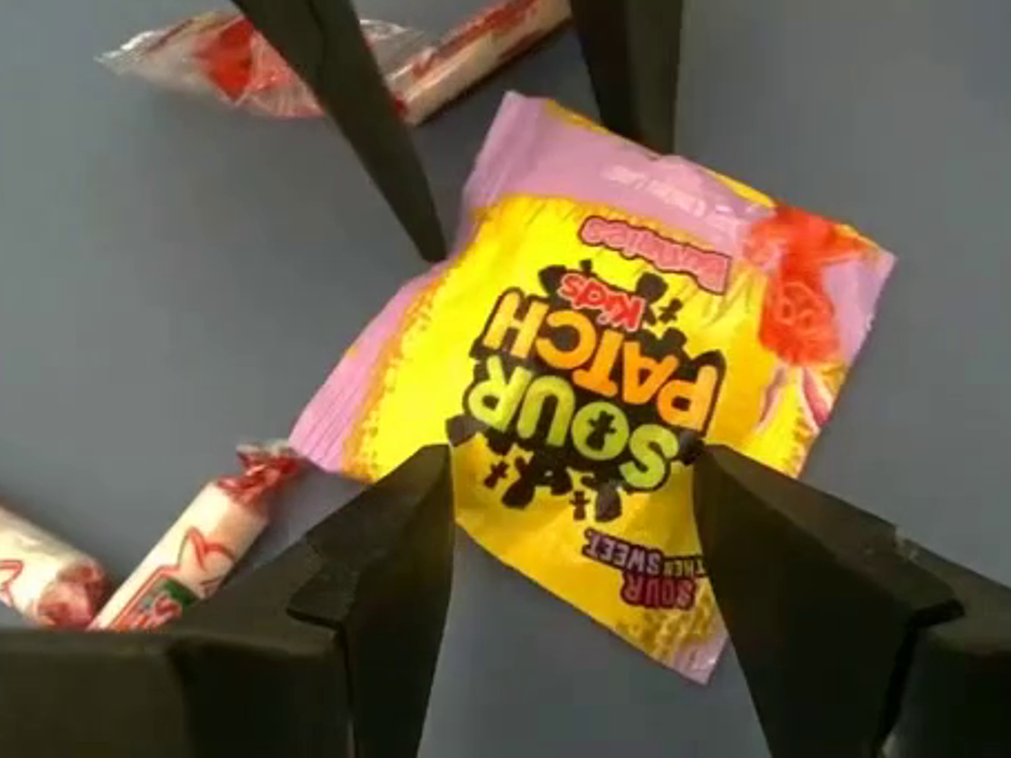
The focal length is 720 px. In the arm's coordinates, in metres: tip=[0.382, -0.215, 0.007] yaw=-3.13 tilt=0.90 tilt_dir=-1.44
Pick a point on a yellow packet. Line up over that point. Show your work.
Yellow packet: at (603, 381)
Spot straight below the gripper: (574, 491)
Gap right in the picture ≈ 0.006 m
Gap up in the picture ≈ 0.013 m
Picture right, in the arm's axes = (cos(yaw), sin(yaw)) = (cos(-3.13), sin(-3.13)) = (-1.000, -0.012)
Picture up, in the arm's axes = (-sin(yaw), cos(yaw)) = (0.012, -1.000)
Move = gap right × picture right + gap up × picture up = 0.006 × (-1.000, -0.012) + 0.013 × (0.012, -1.000) = (-0.006, -0.013) m
Goal = tip + move = (0.382, -0.215) + (-0.006, -0.013) = (0.376, -0.228) m
Distance to move = √((-0.006)² + (-0.013)²) = 0.014 m
Already lined up (within 0.02 m)? 0.014 < 0.02, so yes
